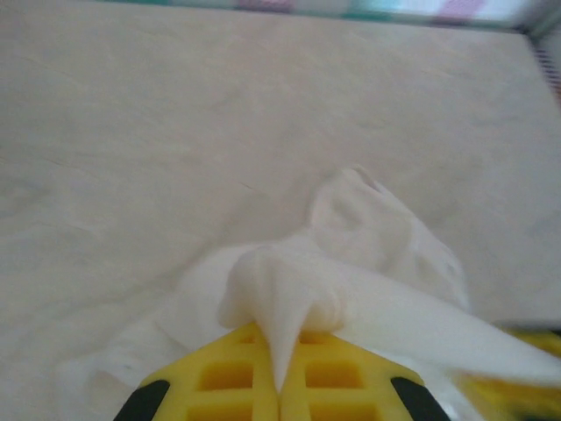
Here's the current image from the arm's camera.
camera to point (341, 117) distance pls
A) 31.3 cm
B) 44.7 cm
B
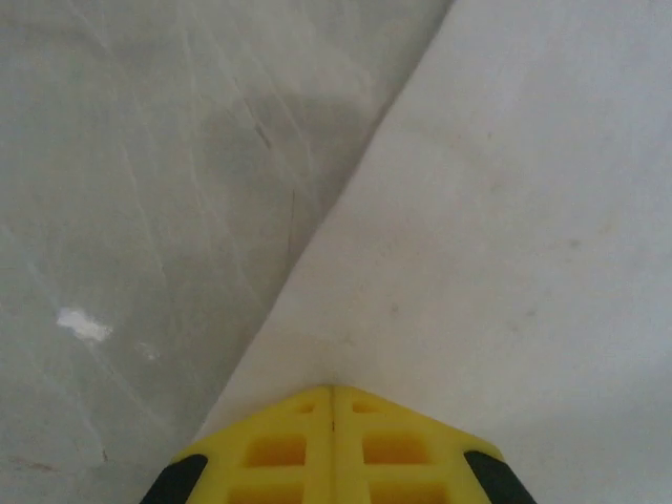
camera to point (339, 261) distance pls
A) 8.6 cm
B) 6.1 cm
A
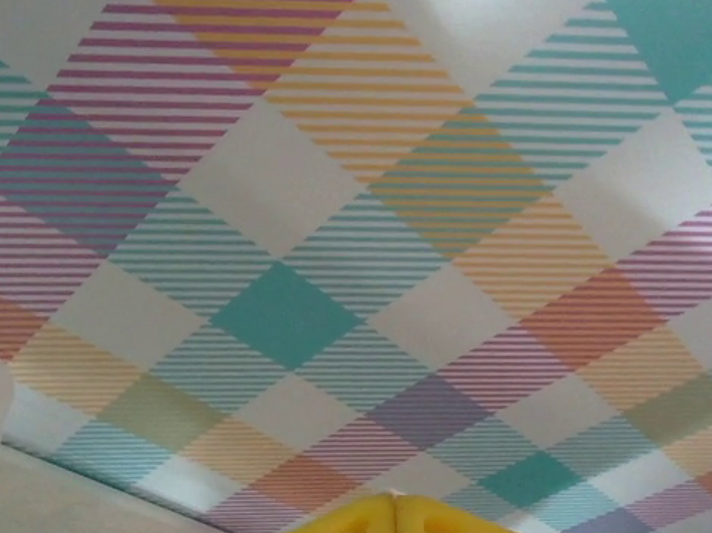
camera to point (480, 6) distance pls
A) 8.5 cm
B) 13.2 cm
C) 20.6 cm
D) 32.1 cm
D
